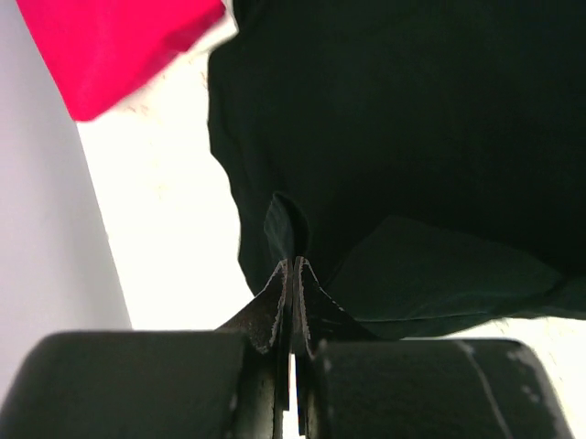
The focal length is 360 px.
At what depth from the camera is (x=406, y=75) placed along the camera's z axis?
31.1cm

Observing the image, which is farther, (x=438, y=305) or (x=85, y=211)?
(x=85, y=211)

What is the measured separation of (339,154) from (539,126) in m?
0.165

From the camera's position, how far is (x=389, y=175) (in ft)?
1.075

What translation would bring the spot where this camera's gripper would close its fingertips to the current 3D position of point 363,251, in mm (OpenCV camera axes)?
(60, 8, 167)

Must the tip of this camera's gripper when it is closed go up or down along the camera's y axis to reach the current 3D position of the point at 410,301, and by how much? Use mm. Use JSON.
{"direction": "down", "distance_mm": 51}

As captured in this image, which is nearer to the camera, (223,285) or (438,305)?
(438,305)

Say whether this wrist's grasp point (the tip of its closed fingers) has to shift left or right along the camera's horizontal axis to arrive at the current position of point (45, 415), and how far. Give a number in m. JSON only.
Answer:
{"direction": "left", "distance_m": 0.019}

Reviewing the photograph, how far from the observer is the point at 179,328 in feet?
1.533

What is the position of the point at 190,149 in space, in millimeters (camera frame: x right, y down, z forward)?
(-123, -82, 411)

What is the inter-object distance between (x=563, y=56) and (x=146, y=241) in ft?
1.530

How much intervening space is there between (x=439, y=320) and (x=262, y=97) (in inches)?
10.82

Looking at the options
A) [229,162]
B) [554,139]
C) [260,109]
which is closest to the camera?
[554,139]

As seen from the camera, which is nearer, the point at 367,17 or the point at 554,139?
the point at 554,139

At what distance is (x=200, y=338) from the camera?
0.034 metres

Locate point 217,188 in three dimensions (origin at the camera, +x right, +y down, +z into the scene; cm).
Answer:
(-9.1, -3.7, 40.7)

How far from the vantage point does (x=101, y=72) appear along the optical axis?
37.1 cm

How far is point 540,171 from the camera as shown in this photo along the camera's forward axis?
0.286 m

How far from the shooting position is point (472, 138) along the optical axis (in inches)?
11.82

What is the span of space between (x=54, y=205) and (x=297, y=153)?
351 mm

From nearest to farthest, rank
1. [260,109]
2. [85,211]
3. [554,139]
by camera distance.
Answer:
[554,139] → [260,109] → [85,211]

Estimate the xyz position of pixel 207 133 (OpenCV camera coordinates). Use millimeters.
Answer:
(-101, -97, 400)

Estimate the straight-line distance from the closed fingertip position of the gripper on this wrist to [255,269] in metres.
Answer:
0.261

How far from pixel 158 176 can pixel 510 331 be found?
1.341ft

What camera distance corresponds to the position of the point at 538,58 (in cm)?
27.5

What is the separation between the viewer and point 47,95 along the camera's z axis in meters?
0.491

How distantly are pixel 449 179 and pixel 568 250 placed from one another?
107 mm
